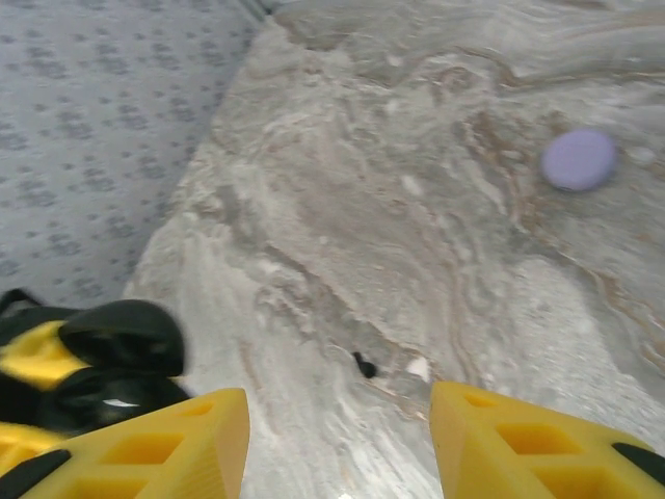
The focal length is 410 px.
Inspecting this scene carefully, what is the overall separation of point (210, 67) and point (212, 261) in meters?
0.391

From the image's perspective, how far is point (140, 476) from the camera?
0.058m

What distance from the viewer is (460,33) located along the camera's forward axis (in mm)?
442

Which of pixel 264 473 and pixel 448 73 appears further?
pixel 448 73

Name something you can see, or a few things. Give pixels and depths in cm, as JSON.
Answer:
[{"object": "round puck", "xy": [579, 160], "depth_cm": 30.6}, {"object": "table", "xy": [343, 208], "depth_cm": 45.4}]

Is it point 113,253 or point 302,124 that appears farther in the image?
point 113,253

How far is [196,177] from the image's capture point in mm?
665

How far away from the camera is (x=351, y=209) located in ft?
1.465

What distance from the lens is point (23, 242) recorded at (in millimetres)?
603

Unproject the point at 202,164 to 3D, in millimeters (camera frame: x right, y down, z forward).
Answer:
(-217, -140, 667)

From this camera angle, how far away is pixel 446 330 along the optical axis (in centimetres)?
34.0

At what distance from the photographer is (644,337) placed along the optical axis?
0.262 meters

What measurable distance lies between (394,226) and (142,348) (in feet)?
1.034

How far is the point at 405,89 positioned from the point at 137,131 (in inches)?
18.18

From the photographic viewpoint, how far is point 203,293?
0.547 meters

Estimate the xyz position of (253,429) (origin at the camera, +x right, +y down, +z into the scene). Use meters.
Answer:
(-0.084, 0.187, 0.420)

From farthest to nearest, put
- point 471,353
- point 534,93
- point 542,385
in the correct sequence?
point 534,93 → point 471,353 → point 542,385

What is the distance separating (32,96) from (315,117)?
0.401 m
